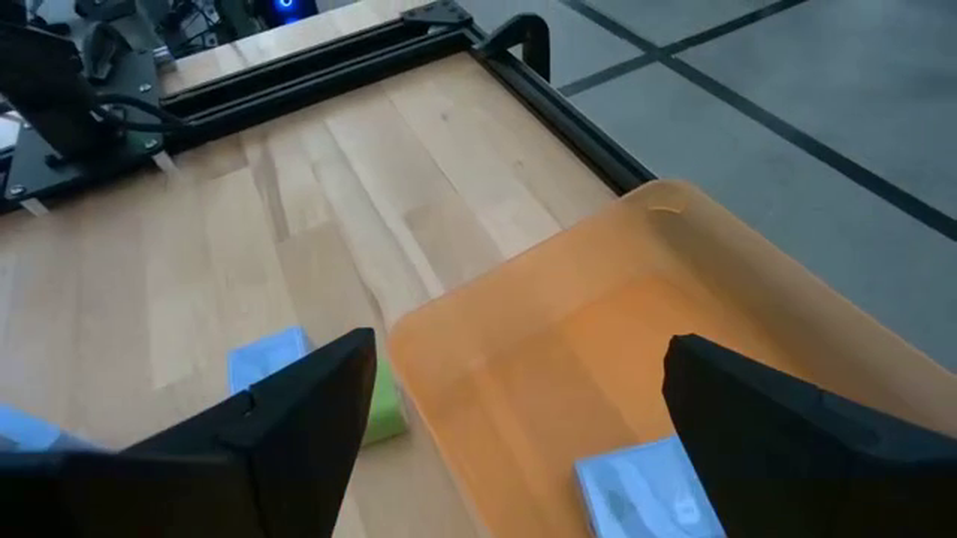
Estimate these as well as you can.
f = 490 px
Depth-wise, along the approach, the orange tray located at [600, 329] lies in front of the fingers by 16.3 centimeters.
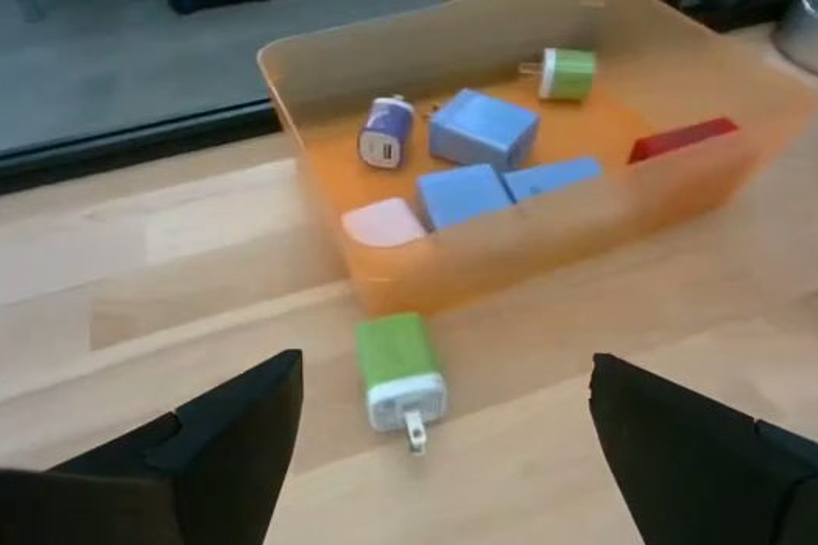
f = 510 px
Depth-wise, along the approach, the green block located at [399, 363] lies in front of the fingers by 8.6 centimeters.
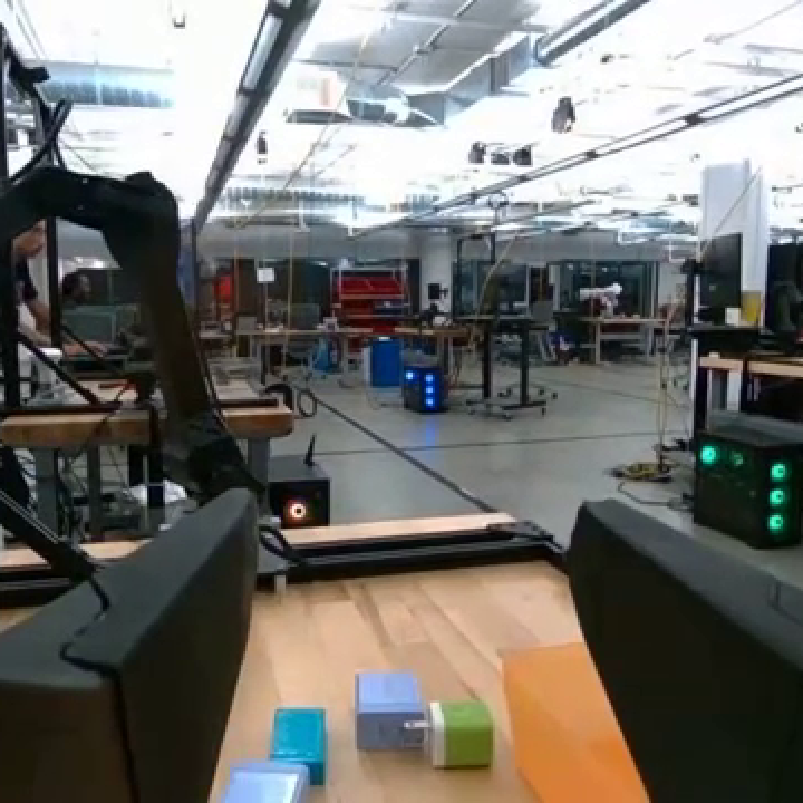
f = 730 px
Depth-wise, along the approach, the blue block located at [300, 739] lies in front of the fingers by 26.4 centimeters.
